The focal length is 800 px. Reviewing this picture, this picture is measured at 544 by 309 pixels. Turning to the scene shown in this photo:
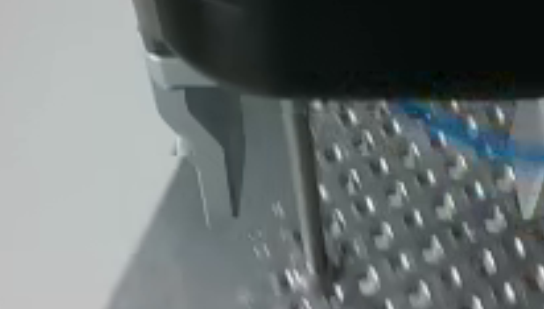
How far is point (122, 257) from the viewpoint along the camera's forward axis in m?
0.34

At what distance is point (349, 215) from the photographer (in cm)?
32.0

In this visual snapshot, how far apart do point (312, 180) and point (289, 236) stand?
66 mm

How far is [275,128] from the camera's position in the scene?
1.143 feet

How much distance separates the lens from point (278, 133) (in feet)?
1.14

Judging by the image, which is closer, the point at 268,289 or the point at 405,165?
the point at 268,289

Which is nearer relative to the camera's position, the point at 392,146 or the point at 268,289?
the point at 268,289

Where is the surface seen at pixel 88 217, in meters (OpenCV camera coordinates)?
(-0.077, 0.027, 0.344)

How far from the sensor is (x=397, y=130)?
341 millimetres

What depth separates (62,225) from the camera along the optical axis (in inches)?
13.53

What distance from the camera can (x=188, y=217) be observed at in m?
0.33

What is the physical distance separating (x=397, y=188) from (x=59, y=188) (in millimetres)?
146

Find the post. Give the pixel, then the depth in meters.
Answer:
[307, 202], 0.266 meters

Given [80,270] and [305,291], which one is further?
[80,270]

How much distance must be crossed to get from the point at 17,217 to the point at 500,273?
20.1cm

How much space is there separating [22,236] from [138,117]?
73mm

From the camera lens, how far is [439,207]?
1.049 ft

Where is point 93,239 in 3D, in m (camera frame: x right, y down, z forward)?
(-0.074, 0.035, 0.338)
